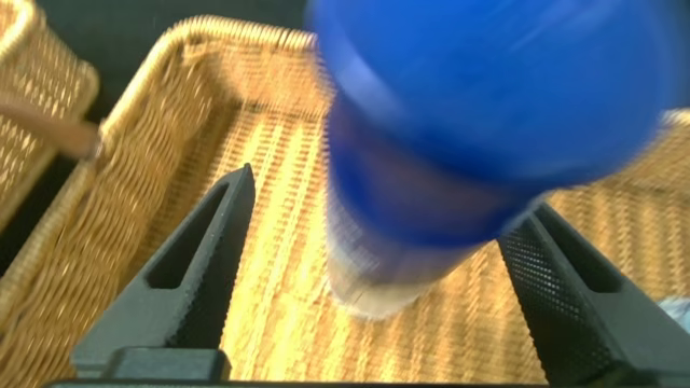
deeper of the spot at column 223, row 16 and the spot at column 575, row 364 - the spot at column 223, row 16
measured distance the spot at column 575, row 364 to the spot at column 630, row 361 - 1.7 cm
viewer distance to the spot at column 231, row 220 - 10.6 cm
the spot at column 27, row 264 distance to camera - 14.6 cm
